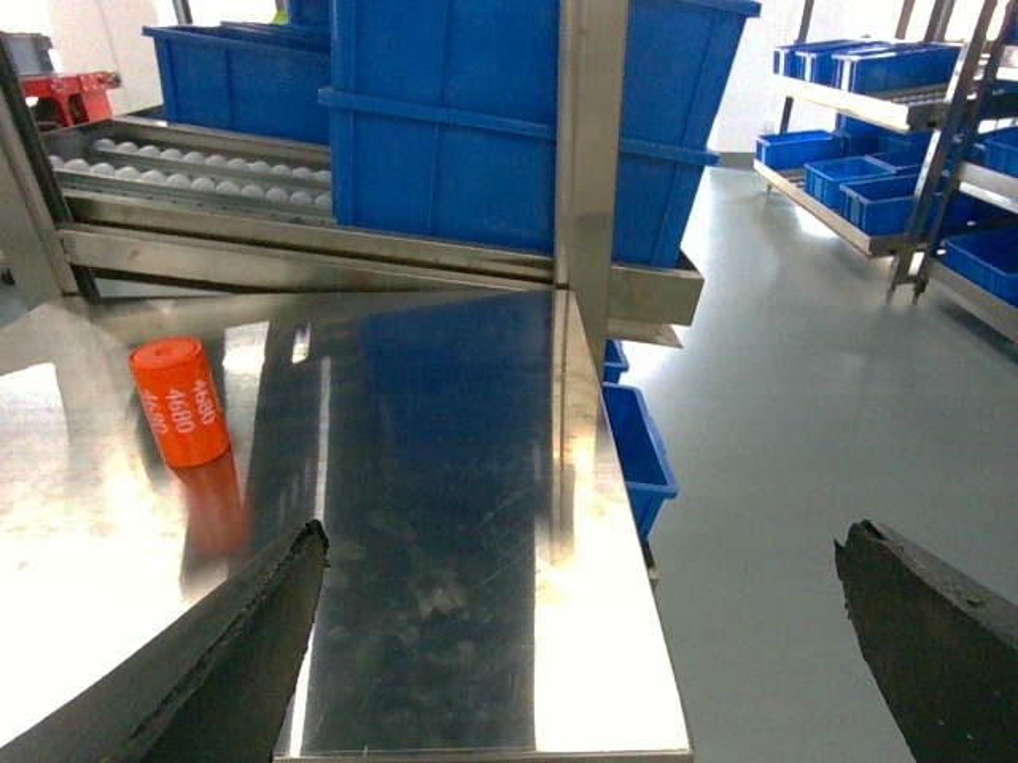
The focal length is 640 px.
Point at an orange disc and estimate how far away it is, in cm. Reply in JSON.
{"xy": [170, 372], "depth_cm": 42.3}
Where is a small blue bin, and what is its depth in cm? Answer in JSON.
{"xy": [648, 476], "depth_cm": 117.5}
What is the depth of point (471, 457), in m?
0.48
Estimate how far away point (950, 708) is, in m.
0.08
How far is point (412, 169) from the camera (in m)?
0.80
